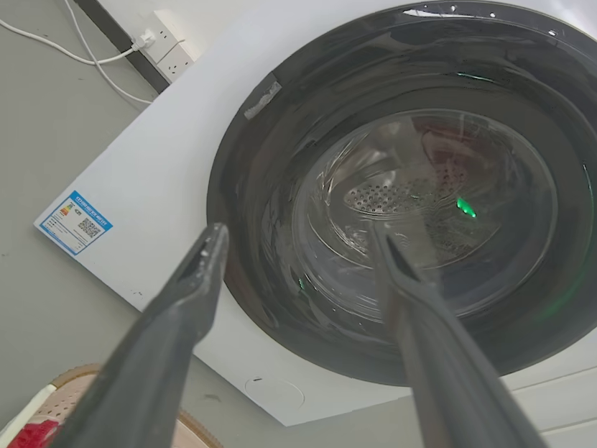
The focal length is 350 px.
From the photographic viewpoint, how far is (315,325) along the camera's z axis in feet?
1.678

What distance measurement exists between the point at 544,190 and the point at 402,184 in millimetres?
157

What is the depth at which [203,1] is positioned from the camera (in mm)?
906

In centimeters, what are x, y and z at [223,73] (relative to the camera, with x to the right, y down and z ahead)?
(-8.1, -16.4, 38.1)

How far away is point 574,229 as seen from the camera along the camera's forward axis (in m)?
0.381

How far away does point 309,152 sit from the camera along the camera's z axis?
0.400m

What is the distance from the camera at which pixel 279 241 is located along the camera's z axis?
0.466 m

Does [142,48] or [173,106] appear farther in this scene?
[142,48]

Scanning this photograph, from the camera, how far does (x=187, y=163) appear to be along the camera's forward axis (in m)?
0.449

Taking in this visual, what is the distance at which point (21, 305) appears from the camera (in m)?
0.519

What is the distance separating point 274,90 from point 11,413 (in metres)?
0.525

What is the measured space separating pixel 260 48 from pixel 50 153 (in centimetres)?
54.4

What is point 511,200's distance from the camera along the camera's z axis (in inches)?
16.39

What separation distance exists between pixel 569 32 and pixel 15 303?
741 millimetres

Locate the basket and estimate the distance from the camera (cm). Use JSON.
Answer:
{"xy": [198, 447], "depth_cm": 47.0}

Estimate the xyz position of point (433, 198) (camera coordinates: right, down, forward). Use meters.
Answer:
(0.178, -0.035, 0.462)

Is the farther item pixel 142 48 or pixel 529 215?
pixel 142 48

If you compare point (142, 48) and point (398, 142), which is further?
point (142, 48)
